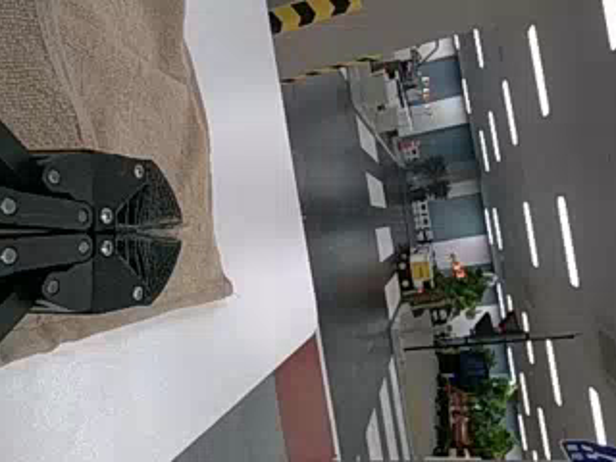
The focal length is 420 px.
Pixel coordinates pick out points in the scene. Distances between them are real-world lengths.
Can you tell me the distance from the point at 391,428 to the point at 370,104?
16.327 feet

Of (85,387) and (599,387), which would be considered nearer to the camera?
(85,387)

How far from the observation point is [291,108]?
11.429ft

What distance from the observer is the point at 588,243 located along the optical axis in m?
5.001

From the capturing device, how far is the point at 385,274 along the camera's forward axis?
23.081 feet

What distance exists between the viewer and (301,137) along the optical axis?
3634mm

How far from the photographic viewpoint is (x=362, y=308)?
4841mm

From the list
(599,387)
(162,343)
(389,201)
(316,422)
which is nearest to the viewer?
(162,343)

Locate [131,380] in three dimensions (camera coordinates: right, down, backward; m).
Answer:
(-0.117, 0.100, -0.281)

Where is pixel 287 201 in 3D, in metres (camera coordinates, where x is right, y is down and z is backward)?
(-0.028, -0.042, -0.588)

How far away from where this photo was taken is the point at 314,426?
9.283ft

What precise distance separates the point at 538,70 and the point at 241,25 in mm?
6404

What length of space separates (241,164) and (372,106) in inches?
285.00

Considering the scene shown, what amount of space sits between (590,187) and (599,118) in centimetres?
87.8

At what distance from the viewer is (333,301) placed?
3777 mm

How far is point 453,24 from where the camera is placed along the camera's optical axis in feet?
8.198

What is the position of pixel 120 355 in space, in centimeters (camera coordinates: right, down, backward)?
(-12.3, 8.1, -27.6)

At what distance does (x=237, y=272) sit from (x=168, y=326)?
0.117 metres

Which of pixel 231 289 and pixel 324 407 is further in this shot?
pixel 324 407

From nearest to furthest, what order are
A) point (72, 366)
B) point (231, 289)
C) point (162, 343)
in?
point (72, 366), point (162, 343), point (231, 289)

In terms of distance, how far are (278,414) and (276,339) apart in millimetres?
2043

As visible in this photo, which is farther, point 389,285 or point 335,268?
point 389,285

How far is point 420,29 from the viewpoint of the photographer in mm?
2510
